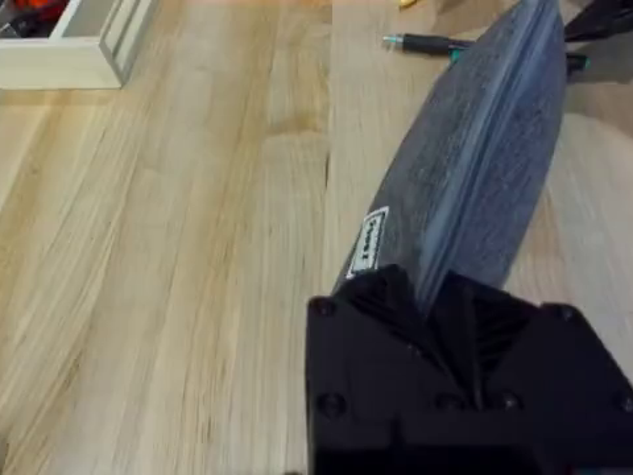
For the surface at (265,426) versus the surface at (418,347), closer to the camera is the surface at (418,347).
The surface at (168,83) lies at roughly 379 mm from the camera.
As far as I can tell, the surface at (58,304) is 287 mm from the camera.
